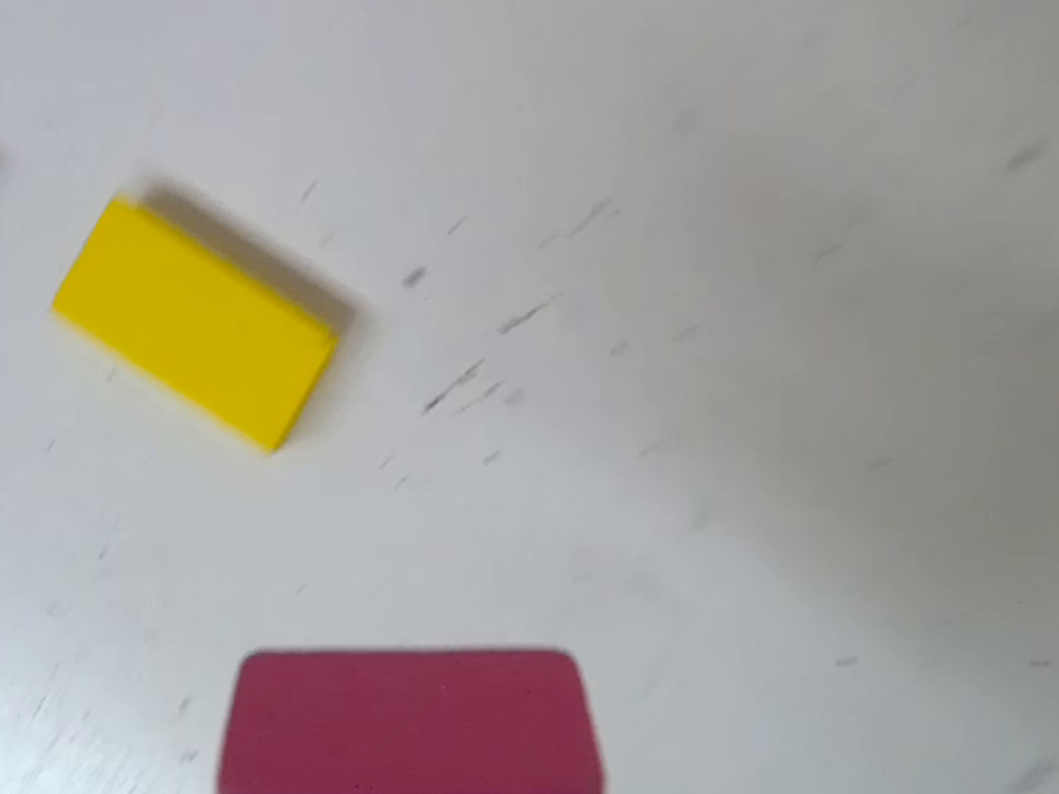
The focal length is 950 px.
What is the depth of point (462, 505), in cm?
23.1
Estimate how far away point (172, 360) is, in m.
0.22
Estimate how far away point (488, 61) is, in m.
0.23
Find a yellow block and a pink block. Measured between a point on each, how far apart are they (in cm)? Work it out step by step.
Yellow block: pixel (159, 298), depth ≈ 21.8 cm
Pink block: pixel (414, 781), depth ≈ 7.7 cm
Difference in the image plane ≈ 7.7 cm
Depth difference = 21.8 - 7.7 = 14.1 cm
Straight-line distance = √(difference in the image plane² + depth difference²) = √(7.7² + 14.1²) = 16.1 cm
